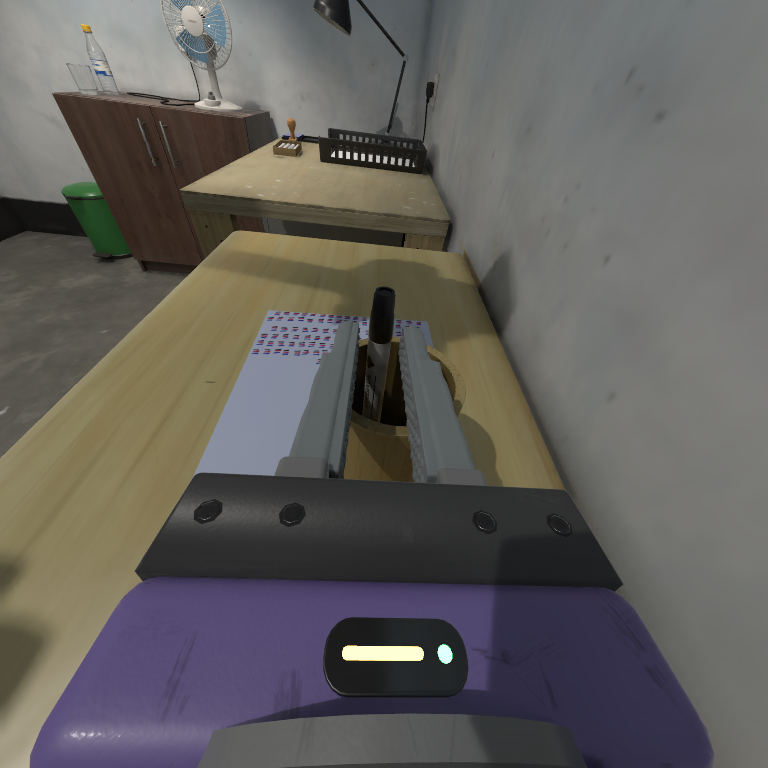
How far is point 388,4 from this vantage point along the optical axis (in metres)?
1.36

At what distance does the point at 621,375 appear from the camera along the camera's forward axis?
0.21m

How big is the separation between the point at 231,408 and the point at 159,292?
1.92m

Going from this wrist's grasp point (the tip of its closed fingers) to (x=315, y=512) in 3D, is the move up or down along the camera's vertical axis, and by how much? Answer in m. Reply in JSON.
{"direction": "down", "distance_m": 0.050}

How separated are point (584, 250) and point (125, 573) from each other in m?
0.41

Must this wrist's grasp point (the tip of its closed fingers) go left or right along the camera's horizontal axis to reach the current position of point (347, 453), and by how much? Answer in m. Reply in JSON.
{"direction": "left", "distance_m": 0.019}

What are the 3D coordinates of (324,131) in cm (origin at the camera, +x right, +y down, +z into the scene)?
(-33.7, -143.2, 168.4)

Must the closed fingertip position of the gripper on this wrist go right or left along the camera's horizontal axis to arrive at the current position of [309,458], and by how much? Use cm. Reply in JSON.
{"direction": "left", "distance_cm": 1.7}

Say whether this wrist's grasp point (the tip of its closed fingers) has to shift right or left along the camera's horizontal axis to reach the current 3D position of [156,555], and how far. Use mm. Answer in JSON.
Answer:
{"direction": "left", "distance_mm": 34}

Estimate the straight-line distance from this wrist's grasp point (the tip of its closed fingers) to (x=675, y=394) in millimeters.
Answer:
173

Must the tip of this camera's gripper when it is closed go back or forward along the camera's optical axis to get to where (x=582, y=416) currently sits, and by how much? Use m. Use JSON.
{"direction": "forward", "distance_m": 0.076}

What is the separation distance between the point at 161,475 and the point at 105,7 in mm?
2424

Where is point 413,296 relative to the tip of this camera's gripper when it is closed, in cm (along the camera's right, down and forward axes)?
(4.7, -10.6, 28.2)

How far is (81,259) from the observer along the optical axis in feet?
6.16

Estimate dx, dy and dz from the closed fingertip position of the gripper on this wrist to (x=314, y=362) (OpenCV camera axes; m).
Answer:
(-0.074, 0.002, 0.158)

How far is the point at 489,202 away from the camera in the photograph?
0.48m

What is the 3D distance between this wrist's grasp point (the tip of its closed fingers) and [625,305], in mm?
180

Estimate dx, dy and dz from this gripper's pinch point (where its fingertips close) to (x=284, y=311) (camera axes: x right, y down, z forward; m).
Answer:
(-0.127, -0.069, 0.220)

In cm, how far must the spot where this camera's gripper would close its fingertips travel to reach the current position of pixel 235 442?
16.3

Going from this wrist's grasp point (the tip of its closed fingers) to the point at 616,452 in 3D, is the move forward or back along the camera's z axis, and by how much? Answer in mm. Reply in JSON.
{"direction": "forward", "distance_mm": 41}
